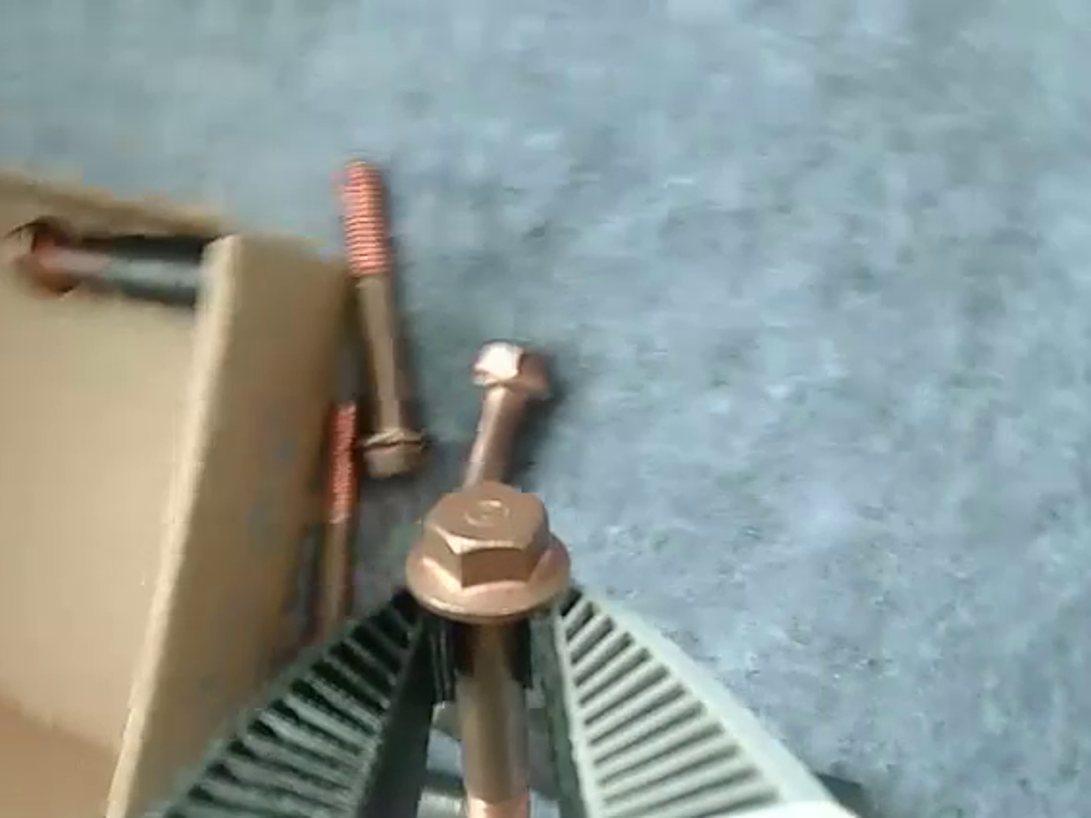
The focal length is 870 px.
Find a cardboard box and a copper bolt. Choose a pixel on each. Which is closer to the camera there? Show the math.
Cardboard box: pixel (110, 453), depth: about 23.7 cm
Copper bolt: pixel (391, 443), depth: about 20.2 cm
Comparison: 20.2 < 23.7
Answer: copper bolt
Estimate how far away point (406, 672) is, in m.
0.103
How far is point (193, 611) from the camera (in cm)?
18.4
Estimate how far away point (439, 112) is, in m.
0.203
